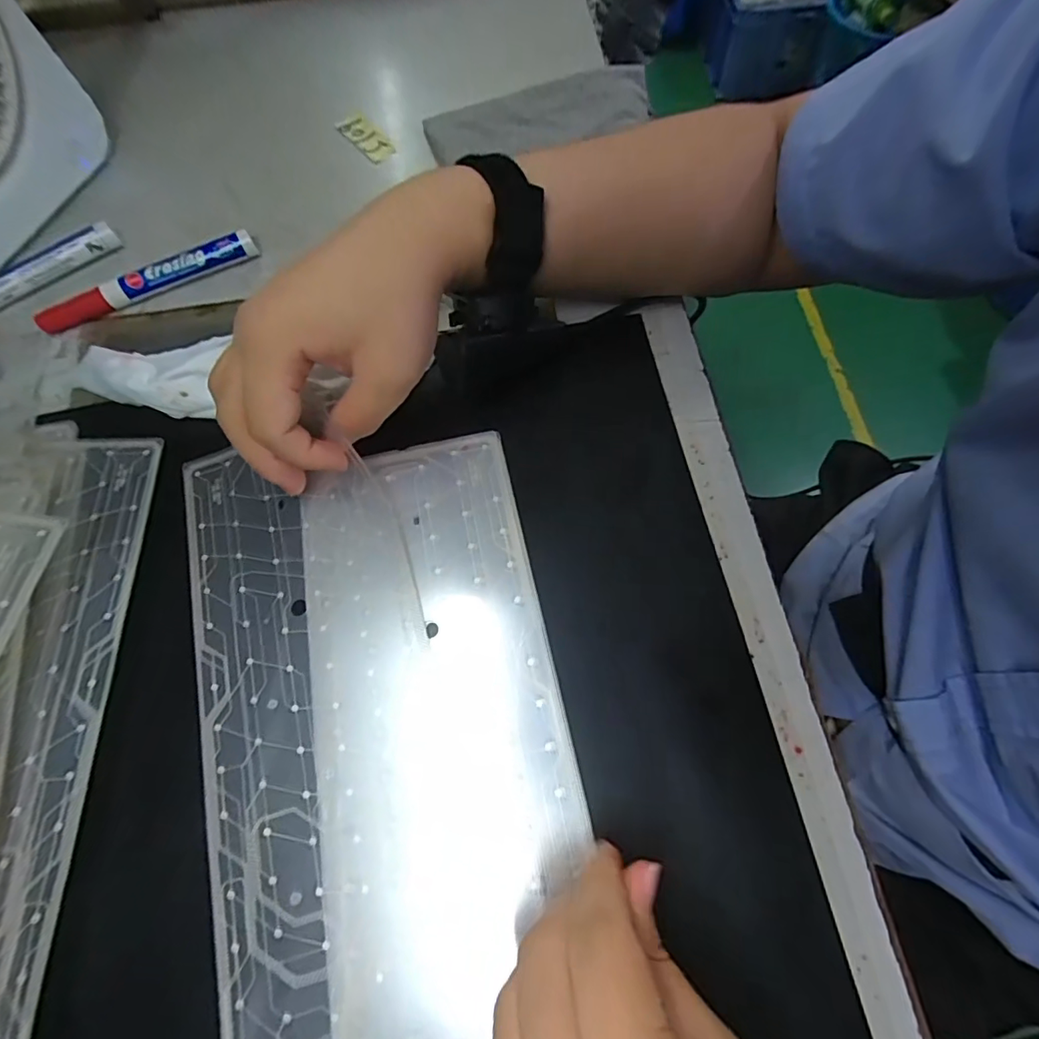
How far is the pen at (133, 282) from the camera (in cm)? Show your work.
Edges: (37, 325), (254, 240)
Actual size across the line of sight: about 15.0 cm
Size in the image = sqrt((254 - 37)^2 + (325 - 240)^2) = 233 px
Focal length: about 520 px
Distance from the camera = focal length * actual size / size in the image = 520 * 15.0 / 233 = 33.5 cm
